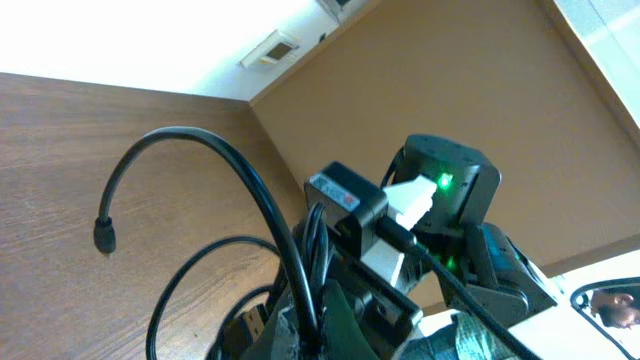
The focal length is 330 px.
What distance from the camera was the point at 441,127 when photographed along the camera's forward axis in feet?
2.89

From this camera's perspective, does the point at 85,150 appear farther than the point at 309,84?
No

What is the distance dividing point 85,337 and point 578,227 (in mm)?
1029

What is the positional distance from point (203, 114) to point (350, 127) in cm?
40.8

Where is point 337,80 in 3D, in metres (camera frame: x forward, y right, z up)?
(0.947, 0.049, 0.292)

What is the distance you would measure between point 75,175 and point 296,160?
0.63 m

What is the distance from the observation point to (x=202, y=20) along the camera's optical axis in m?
0.57

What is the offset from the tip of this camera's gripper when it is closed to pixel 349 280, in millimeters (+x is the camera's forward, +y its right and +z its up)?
(97, 18, -25)

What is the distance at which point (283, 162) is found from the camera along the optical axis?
1.02 metres

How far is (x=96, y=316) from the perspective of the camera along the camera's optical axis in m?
0.38

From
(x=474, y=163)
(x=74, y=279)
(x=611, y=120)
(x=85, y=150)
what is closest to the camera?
(x=474, y=163)

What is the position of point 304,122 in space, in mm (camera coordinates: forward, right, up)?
(996, -50, 178)

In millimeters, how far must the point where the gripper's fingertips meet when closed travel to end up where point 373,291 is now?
109

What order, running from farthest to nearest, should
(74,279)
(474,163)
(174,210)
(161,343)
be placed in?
1. (174,210)
2. (161,343)
3. (74,279)
4. (474,163)

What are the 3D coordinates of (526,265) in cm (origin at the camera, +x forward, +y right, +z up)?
(28.1, 18.0, -7.4)

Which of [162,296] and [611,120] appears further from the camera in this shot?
[611,120]

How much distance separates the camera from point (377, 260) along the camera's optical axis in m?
0.19

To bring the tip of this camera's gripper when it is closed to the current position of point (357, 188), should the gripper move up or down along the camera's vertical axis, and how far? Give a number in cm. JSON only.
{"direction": "up", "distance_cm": 3.0}

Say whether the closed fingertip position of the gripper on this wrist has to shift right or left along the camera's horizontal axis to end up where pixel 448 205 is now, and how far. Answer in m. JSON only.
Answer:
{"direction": "right", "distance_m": 0.095}

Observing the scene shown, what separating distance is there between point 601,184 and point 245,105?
979mm

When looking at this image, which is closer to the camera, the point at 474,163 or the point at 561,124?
the point at 474,163

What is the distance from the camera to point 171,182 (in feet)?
1.94

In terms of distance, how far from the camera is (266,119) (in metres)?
1.03

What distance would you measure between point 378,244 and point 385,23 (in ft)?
2.79

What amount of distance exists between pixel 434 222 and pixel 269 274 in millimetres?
511

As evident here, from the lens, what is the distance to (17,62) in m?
0.44

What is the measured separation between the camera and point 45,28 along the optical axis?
42.0cm
